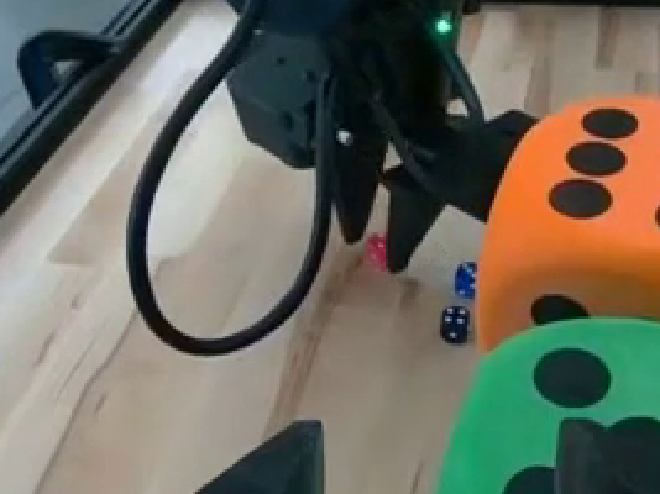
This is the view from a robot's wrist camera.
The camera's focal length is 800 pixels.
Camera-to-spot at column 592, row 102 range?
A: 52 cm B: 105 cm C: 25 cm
C
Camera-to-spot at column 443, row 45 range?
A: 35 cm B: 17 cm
A
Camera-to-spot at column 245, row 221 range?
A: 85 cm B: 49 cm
B
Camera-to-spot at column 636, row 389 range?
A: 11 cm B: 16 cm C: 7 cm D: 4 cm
B
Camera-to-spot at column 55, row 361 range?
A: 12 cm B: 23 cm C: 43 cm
C
